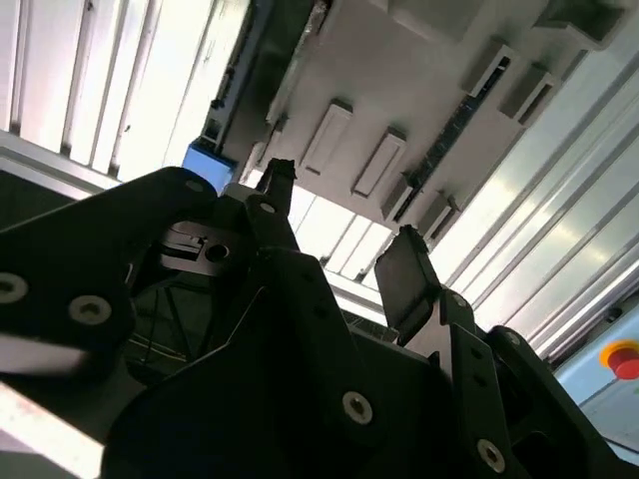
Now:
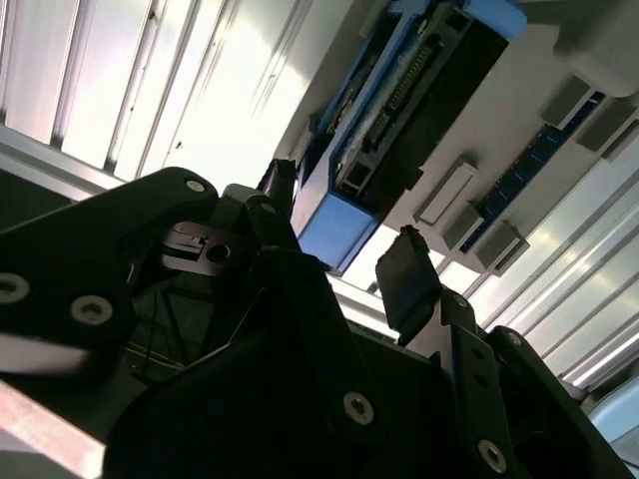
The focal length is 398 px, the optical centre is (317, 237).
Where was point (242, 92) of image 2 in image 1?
[178, 75]
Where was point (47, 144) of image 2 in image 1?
[7, 131]
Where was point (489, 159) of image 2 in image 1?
[416, 130]
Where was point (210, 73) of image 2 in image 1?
[146, 58]
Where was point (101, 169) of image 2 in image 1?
[58, 153]
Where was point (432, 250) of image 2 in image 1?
[376, 223]
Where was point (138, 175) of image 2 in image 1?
[92, 158]
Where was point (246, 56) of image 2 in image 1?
[177, 41]
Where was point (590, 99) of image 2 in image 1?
[499, 65]
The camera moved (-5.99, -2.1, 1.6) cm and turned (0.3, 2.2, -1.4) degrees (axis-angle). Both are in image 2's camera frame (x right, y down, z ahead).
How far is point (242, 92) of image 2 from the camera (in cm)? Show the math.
Match in image 1: (178, 75)
Lens distortion: small
Corrected for the turn = (178, 75) rotated by (-0.3, -2.2, 1.4) degrees = (165, 72)
Disparity in x = 165 - 242 = -77 px
Pixels from centre = 165 - 317 = -152 px
Depth = (focal length × move right - pixels from centre × move ahead) / disparity = (398 × (-5.99) - (-152) × 1.6) / (-77) = (-2384.02 - (-243.2)) / (-77) = -2140.82 / (-77) = 27.8 cm
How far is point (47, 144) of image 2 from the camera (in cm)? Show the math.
Match in image 1: (7, 131)
Lens distortion: small
Corrected for the turn = (7, 131) rotated by (-0.3, -2.2, 1.4) degrees = (-15, 122)
Disparity in x = -15 - 47 = -62 px
Pixels from centre = -15 - 317 = -332 px
Depth = (focal length × move right - pixels from centre × move ahead) / disparity = (398 × (-5.99) - (-332) × 1.6) / (-62) = (-2384.02 - (-531.2)) / (-62) = -1852.82 / (-62) = 29.9 cm
